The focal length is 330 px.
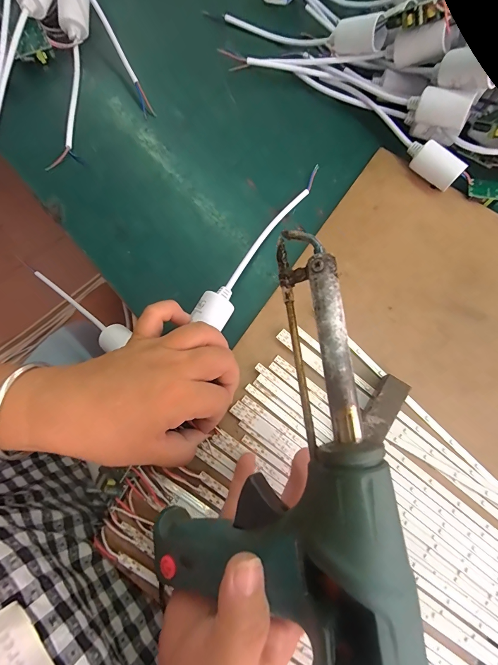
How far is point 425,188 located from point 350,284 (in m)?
0.131

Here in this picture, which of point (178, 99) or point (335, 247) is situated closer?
point (335, 247)

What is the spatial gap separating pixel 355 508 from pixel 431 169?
313mm

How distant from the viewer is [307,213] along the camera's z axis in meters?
0.310

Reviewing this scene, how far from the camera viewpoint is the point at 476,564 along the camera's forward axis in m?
0.236

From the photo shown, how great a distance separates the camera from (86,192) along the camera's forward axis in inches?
12.18

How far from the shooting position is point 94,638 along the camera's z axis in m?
0.177

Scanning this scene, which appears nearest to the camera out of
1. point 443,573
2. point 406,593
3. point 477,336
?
point 406,593

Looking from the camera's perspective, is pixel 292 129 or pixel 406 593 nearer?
pixel 406 593

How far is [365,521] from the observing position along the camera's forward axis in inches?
4.76

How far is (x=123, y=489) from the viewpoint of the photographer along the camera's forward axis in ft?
0.796

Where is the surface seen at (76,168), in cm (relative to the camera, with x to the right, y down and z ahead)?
(-16.6, -15.8, 31.4)

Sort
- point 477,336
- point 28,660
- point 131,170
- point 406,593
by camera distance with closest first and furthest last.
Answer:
point 406,593 < point 28,660 < point 477,336 < point 131,170

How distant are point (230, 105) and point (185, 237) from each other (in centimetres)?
15.9

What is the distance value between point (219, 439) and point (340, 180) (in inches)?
10.51

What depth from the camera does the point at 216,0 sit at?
0.372 metres

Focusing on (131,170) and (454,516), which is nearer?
(454,516)

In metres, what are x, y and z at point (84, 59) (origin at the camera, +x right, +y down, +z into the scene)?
(-0.174, -0.288, 0.345)

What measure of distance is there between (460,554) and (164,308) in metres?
0.282

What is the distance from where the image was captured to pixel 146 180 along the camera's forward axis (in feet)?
1.025

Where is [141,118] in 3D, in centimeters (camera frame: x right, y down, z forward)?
(-10.9, -21.6, 32.9)

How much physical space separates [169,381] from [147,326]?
0.053 metres

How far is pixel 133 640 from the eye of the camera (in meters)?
0.218
